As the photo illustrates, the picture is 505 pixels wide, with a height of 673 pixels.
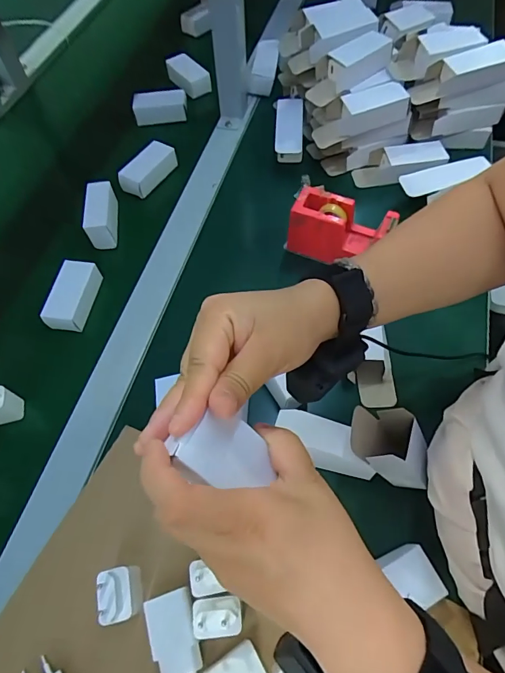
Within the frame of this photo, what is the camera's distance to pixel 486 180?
31.0cm

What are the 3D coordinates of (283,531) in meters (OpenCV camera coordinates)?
(0.015, 0.091, 0.190)

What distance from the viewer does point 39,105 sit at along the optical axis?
31.17 inches

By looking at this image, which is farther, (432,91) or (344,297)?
(432,91)

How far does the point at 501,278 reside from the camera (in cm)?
31.7

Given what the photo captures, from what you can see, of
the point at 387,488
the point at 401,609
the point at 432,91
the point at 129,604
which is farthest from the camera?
the point at 432,91

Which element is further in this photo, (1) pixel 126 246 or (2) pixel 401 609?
(1) pixel 126 246

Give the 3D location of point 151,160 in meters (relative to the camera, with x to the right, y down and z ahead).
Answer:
(-0.157, -0.274, 0.636)

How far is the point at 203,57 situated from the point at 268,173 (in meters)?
0.275

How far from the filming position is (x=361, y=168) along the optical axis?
2.125ft

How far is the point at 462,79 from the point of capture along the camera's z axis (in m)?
0.560

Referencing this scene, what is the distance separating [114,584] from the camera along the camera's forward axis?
1.102ft

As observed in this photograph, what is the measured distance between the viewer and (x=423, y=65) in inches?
22.79

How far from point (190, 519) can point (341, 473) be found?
0.945 ft

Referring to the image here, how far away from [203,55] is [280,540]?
3.097 ft

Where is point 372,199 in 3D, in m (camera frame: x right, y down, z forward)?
(0.186, -0.213, 0.634)

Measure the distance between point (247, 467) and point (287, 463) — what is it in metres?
0.022

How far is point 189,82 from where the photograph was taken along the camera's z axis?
2.462 feet

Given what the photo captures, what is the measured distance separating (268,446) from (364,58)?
0.595 meters

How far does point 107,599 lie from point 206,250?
53.6 centimetres

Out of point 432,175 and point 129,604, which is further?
point 432,175

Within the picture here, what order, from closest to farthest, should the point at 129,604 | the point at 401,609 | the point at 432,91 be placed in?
the point at 401,609 → the point at 129,604 → the point at 432,91

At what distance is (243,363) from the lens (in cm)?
22.3
